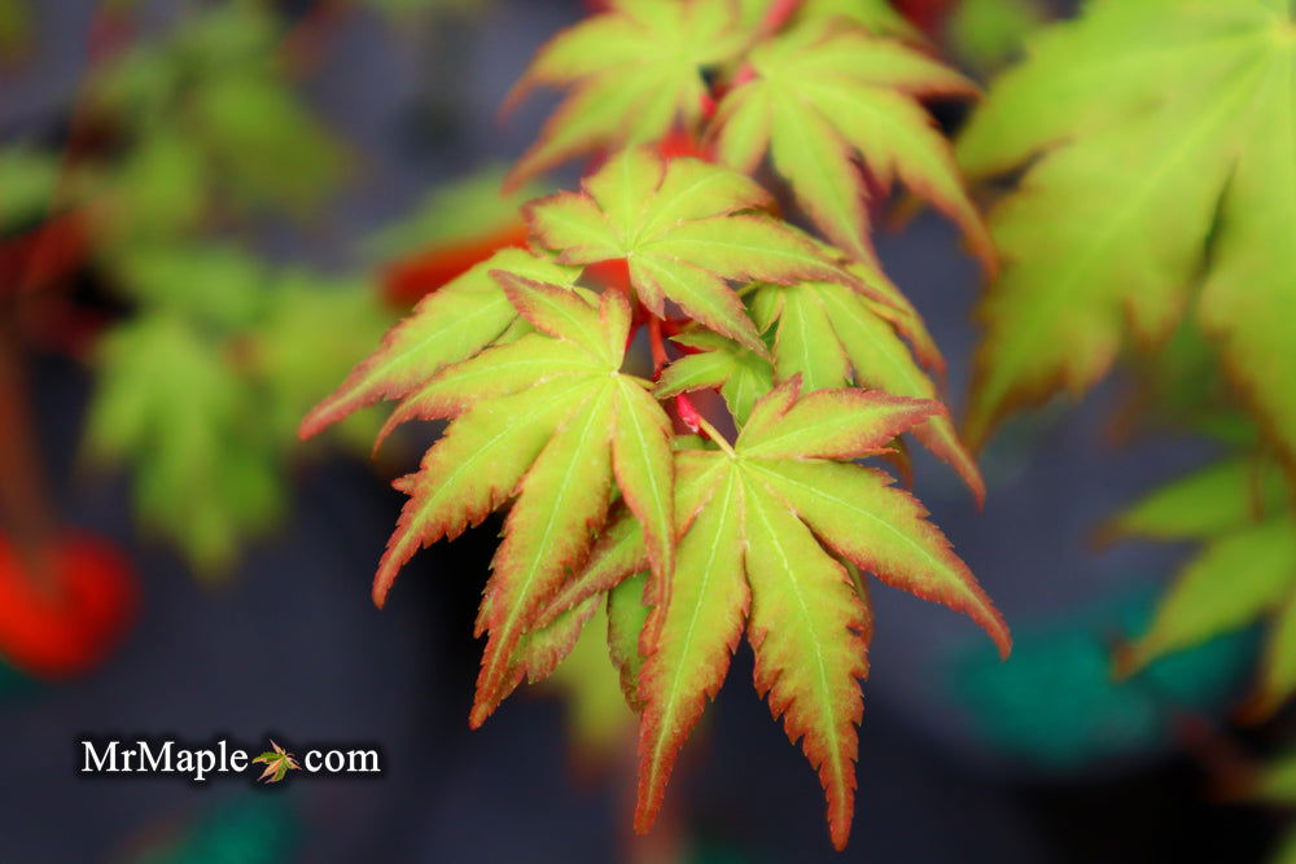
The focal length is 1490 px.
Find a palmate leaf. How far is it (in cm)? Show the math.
Pixel: (792, 577)
Opposite edges: (640, 829), (866, 394)
Apparent size = sqrt((866 - 640)**2 + (829 - 394)**2) = 490 px
Physical size ~ 5.4 cm
Distance = focal length * physical size / apparent size = 1490 * 5.4 / 490 = 16.4 cm
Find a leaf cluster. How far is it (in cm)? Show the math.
Pixel: (665, 479)
Opposite edges: (499, 251), (862, 676)
Apparent size = sqrt((862 - 499)**2 + (676 - 251)**2) = 559 px
Physical size ~ 6.3 cm
Distance = focal length * physical size / apparent size = 1490 * 6.3 / 559 = 16.8 cm
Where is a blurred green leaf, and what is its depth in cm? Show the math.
Pixel: (184, 437)
Opposite edges: (130, 323), (236, 551)
Apparent size = sqrt((236 - 130)**2 + (551 - 323)**2) = 251 px
Physical size ~ 5.5 cm
Distance = focal length * physical size / apparent size = 1490 * 5.5 / 251 = 32.6 cm
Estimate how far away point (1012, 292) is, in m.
0.196
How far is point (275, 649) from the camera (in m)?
0.397
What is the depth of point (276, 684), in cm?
38.8
